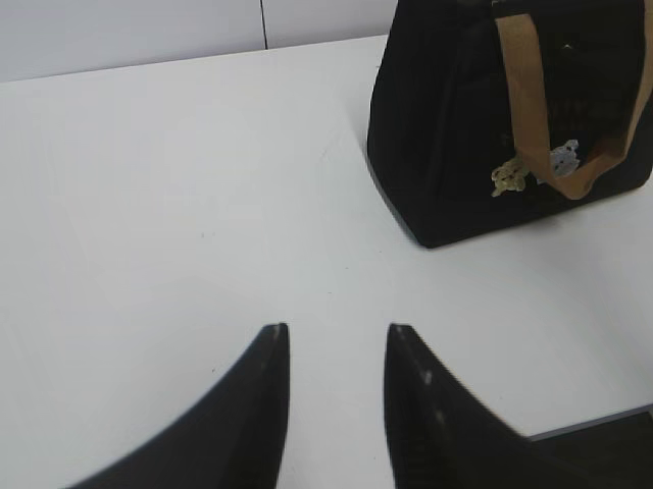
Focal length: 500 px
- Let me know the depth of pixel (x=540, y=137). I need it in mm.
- Looks like 338 mm.
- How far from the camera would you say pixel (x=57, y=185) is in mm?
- About 480 mm.
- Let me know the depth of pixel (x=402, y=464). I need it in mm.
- Its depth is about 97 mm.
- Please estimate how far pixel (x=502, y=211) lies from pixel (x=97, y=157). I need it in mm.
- Around 389 mm, point to point.
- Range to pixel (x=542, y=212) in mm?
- Depth: 418 mm.
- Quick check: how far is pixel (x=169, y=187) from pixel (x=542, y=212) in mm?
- Straight line: 332 mm.
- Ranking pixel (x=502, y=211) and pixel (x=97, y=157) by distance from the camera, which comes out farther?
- The farther one is pixel (x=97, y=157).
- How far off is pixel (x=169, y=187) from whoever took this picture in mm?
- Pixel (x=169, y=187) sits about 473 mm away.
